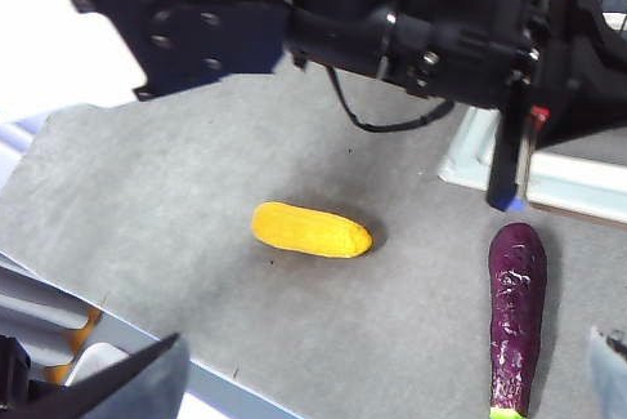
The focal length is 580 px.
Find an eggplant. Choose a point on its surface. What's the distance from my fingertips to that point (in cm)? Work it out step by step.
Where the fingertips would meet: pixel (395, 347), depth ≈ 13.4 cm
Eggplant: pixel (516, 250), depth ≈ 44.4 cm
Forward = object depth - fingertip depth = 44.4 - 13.4 = 31.0 cm
Right of the fingertips ≈ 9.2 cm
Down from the fingertips ≈ -1.4 cm
Distance = √(forward² + right² + down²) = √(31.0² + 9.2² + (-1.4)²) = 32.4 cm
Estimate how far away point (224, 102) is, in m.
0.720
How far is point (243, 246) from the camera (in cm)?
61.3
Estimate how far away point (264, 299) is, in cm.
57.4
